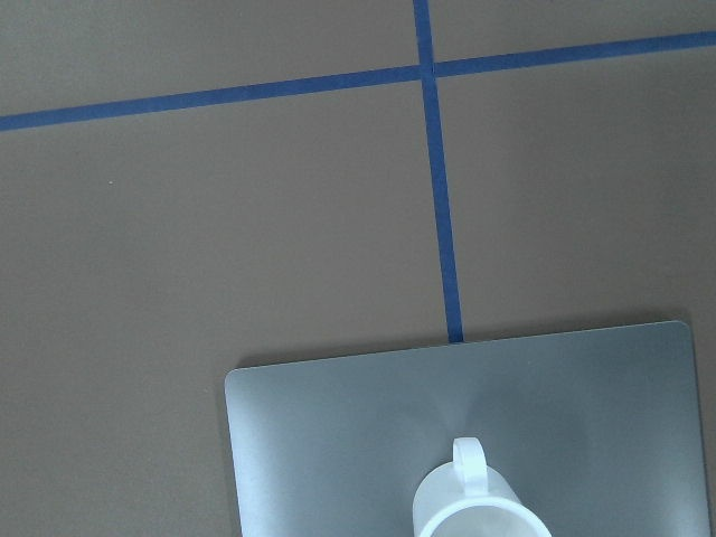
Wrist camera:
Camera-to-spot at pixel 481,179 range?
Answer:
approximately 34.0 cm
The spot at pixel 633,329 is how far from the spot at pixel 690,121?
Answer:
approximately 14.0 cm
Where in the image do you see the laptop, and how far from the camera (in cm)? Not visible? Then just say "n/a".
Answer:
336,448, 33.8 cm
